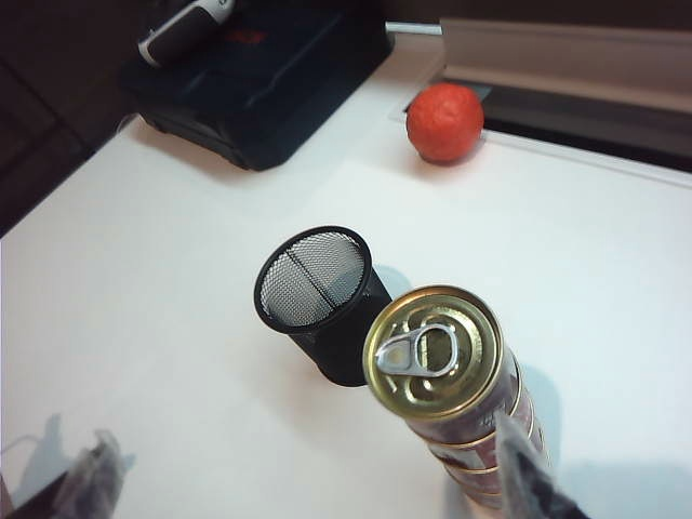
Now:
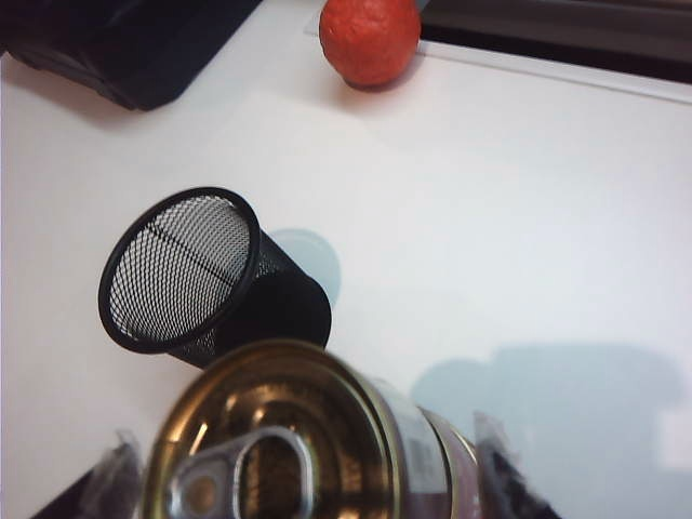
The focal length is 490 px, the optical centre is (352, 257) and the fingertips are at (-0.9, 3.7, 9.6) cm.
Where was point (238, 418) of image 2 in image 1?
[413, 323]
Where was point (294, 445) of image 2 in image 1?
[448, 332]
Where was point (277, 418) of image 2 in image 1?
[437, 322]
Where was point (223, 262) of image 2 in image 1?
[328, 284]
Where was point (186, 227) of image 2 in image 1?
[310, 254]
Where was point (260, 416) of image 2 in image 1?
[426, 321]
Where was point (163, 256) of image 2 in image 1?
[292, 274]
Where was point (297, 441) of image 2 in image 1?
[450, 330]
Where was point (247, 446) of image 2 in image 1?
[421, 332]
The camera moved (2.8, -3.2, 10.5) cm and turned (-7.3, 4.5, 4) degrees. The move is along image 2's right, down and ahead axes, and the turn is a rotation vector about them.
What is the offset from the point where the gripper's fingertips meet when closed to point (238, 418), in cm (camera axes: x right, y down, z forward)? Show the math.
Match in image 1: (413, 323)
Lens distortion: small
Corrected for the turn = (413, 323) rotated by (7.3, -4.5, -4) degrees = (376, 257)
Disparity in y = 257 − 418 = -161 px
Pixels from centre = 257 − 257 = 0 px
Depth = (focal length × move down − pixels from centre × move ahead) ÷ disparity = (490 × (-3.2) − 0 × 10.5) ÷ (-161) = (-1568 − 0) ÷ (-161) = -1568 ÷ (-161) = 9.7 cm
Right of the camera = (x − centre x) × depth ÷ focal length = (238 − 352) × 9.7 ÷ 490 = -2.3 cm
Down from the camera = (y − centre y) × depth ÷ focal length = (418 − 257) × 9.7 ÷ 490 = 3.2 cm
Offset = (right, down, depth) − fingertips = (-2.3, 3.2, 9.7) − (-0.9, 3.7, 9.6) = (-1.4, -0.5, 0.1) cm
Between the fingers? yes
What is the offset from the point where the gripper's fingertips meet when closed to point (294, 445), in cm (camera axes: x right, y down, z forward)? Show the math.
Match in image 1: (448, 332)
Lens distortion: small
Corrected for the turn = (448, 332) rotated by (7.3, -4.5, -4) degrees = (410, 263)
Disparity in y = 263 − 445 = -182 px
Pixels from centre = 263 − 257 = 6 px
Depth = (focal length × move down − pixels from centre × move ahead) ÷ disparity = (490 × (-3.2) − 6 × 10.5) ÷ (-182) = (-1568 − 63) ÷ (-182) = -1631 ÷ (-182) = 9.0 cm
Right of the camera = (x − centre x) × depth ÷ focal length = (294 − 352) × 9.0 ÷ 490 = -1.1 cm
Down from the camera = (y − centre y) × depth ÷ focal length = (445 − 257) × 9.0 ÷ 490 = 3.5 cm
Offset = (right, down, depth) − fingertips = (-1.1, 3.5, 9.0) − (-0.9, 3.7, 9.6) = (-0.2, -0.2, -0.6) cm
Between the fingers? yes
